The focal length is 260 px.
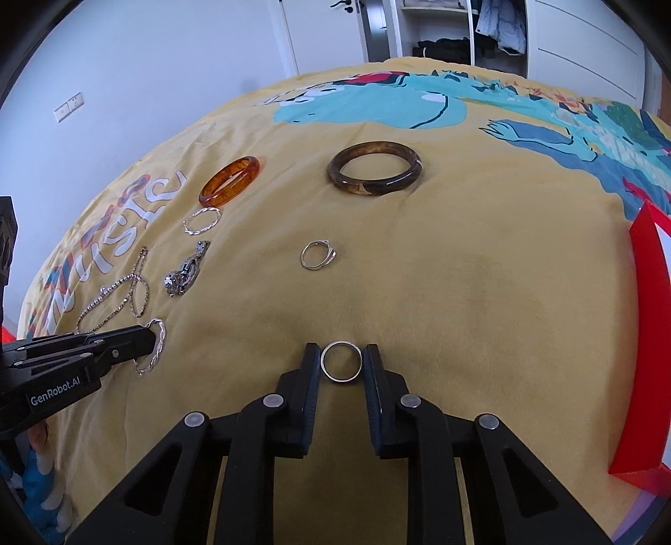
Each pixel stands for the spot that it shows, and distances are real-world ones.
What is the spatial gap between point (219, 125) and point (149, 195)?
24.1 cm

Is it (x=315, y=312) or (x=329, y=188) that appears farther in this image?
(x=329, y=188)

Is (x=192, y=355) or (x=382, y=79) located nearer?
(x=192, y=355)

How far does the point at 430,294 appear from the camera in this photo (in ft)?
0.40

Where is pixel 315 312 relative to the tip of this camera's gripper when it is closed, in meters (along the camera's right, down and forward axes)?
(-0.014, -0.024, -0.002)

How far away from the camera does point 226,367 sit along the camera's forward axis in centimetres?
11.6

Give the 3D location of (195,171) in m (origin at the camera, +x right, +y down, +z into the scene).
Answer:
(-0.191, -0.150, 0.275)

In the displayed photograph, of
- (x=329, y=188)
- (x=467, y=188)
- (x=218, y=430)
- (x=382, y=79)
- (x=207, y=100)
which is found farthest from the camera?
(x=207, y=100)

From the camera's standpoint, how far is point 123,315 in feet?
0.50

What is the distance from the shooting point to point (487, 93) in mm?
350

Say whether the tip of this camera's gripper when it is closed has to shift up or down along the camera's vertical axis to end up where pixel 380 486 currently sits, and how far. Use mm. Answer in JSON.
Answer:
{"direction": "down", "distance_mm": 39}

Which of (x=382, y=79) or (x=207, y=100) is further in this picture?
(x=207, y=100)

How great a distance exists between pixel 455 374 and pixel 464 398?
0.01 meters

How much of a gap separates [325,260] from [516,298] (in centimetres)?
10.6

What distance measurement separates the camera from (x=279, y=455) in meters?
0.06

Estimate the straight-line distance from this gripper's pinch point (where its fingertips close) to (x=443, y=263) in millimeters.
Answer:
72

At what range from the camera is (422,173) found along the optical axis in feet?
0.60

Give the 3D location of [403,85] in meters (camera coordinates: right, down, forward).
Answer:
(0.125, -0.407, 0.398)

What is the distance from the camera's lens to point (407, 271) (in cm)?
13.2

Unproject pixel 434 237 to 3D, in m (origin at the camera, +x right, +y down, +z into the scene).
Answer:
(0.054, -0.028, 0.142)

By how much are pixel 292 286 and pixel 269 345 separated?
0.115 feet

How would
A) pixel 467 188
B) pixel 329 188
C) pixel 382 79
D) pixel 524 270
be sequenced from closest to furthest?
pixel 524 270 < pixel 467 188 < pixel 329 188 < pixel 382 79

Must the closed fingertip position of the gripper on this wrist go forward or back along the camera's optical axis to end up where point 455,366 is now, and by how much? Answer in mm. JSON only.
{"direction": "back", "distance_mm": 32}

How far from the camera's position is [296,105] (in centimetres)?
38.2

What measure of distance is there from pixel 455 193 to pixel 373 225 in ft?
0.22

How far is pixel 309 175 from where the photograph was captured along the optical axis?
20.6 centimetres

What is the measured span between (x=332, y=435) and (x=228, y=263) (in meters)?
0.13
